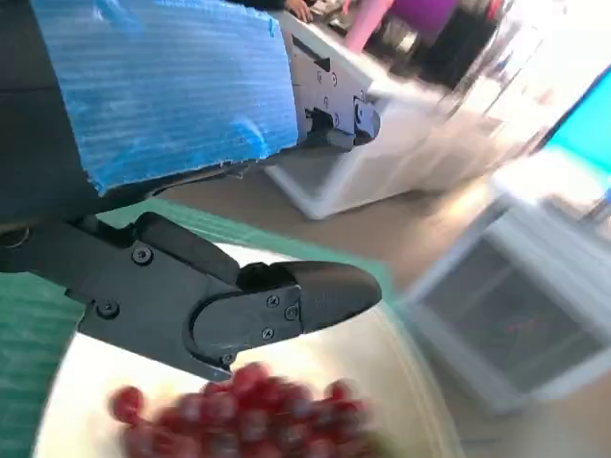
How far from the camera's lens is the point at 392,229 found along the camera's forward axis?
2.316 metres

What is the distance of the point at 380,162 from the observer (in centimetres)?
199.0

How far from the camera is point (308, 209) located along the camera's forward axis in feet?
6.486

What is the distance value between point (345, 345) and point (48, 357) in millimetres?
213

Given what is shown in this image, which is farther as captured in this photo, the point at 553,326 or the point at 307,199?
the point at 307,199

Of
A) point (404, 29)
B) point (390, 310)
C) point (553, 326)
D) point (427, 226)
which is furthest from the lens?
point (427, 226)

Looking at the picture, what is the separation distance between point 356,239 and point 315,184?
0.372 m

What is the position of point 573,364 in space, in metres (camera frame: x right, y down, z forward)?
(0.886, 0.446, 1.230)

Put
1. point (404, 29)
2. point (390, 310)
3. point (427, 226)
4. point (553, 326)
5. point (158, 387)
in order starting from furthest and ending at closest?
point (427, 226) > point (404, 29) > point (553, 326) > point (390, 310) > point (158, 387)

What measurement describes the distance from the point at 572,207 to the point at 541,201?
17.0cm

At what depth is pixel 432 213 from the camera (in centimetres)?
285.2

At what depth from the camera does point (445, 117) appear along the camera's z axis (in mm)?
2121

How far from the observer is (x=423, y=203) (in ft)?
9.540

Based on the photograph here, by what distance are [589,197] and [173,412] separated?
1582 millimetres

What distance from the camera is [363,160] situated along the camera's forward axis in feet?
5.976

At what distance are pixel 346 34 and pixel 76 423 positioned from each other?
1.591 meters

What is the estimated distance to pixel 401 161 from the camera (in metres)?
2.214

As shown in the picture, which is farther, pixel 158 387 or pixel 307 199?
pixel 307 199

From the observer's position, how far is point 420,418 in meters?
0.273

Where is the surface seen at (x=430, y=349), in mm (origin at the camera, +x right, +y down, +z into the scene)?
(539, 521, 1617)

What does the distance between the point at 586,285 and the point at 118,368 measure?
1.179m

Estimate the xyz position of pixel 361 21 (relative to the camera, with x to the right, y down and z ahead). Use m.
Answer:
(0.211, -0.783, 1.422)

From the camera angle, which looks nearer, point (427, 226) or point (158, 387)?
point (158, 387)
